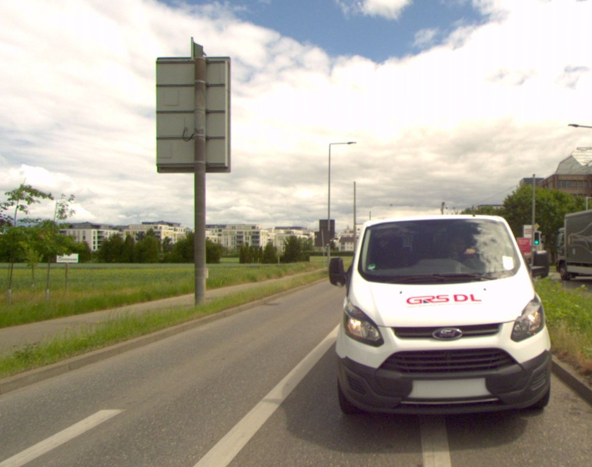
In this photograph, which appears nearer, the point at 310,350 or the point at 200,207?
the point at 310,350

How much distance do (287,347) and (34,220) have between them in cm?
1925

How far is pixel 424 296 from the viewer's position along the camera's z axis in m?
3.69

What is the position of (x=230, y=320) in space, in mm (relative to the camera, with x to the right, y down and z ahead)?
(-1503, 2265, 12027)

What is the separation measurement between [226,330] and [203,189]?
16.3 feet

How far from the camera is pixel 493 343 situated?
9.95 feet

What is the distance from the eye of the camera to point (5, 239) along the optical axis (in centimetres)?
2323

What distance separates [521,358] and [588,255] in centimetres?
1780

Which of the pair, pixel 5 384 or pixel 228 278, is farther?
pixel 228 278

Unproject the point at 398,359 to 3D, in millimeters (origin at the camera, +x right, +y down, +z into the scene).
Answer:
(779, 940, 3156)

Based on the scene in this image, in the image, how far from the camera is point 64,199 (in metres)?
23.2

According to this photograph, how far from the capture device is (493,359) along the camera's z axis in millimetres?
2988

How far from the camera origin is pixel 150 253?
260 ft

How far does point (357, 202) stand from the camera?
192ft

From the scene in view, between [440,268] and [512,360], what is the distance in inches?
126

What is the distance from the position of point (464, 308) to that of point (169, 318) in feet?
29.5

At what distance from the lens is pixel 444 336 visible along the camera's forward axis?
3.16m

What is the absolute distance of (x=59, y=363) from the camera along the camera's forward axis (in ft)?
24.4

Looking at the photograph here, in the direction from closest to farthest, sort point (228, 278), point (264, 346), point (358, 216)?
point (264, 346) → point (228, 278) → point (358, 216)

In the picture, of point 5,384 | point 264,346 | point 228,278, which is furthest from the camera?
point 228,278

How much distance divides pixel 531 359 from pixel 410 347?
959 millimetres

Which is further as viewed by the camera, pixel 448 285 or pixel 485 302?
pixel 448 285

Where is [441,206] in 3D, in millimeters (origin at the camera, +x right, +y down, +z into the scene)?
(13995, -2663, 39813)
